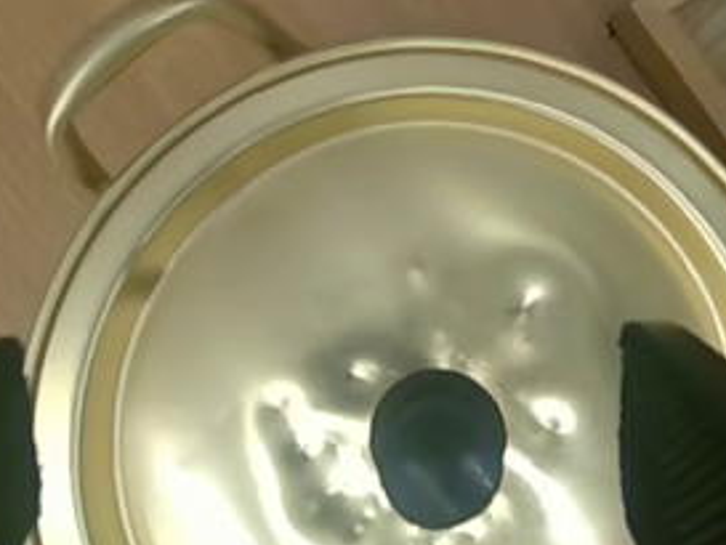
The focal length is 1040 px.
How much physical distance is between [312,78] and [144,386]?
7.4 centimetres

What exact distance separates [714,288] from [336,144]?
8.8 centimetres

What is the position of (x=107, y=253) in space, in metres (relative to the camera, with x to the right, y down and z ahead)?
(-0.053, -0.004, 0.221)

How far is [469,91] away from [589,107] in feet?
0.09

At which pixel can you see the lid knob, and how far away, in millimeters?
[437,445], 194 millimeters

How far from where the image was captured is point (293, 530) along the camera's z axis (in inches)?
8.75

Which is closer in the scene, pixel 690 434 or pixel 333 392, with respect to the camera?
pixel 690 434

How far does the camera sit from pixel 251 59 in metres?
0.29

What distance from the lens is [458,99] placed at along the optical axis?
0.720 feet

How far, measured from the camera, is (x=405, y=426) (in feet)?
0.64

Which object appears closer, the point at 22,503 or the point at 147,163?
the point at 22,503

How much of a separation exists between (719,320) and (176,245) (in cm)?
11.8

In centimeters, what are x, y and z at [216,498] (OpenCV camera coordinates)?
(-3.0, 4.6, 22.5)

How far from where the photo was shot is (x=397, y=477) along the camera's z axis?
0.19 metres

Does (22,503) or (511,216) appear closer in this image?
(22,503)

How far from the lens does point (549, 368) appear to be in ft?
0.72

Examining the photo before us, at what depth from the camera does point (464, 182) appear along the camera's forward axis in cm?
22.3

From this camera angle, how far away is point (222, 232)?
225 mm
